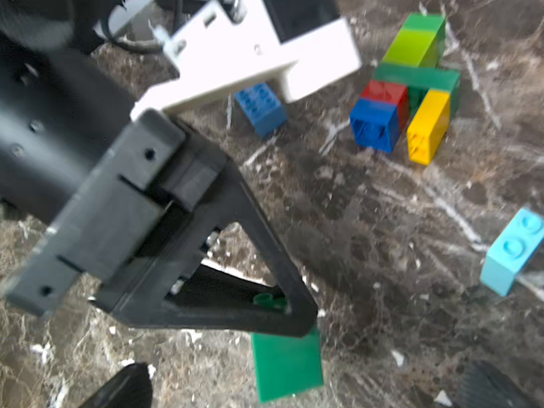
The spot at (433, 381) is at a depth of 0.18 metres.
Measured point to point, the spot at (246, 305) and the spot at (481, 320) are 0.14 metres apart.
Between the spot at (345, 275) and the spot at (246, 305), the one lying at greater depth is the spot at (345, 275).
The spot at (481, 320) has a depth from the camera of 0.19 metres.
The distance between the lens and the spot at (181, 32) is 0.14 metres.
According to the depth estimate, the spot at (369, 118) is 0.24 metres from the camera.
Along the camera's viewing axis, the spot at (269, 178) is 0.30 metres out.
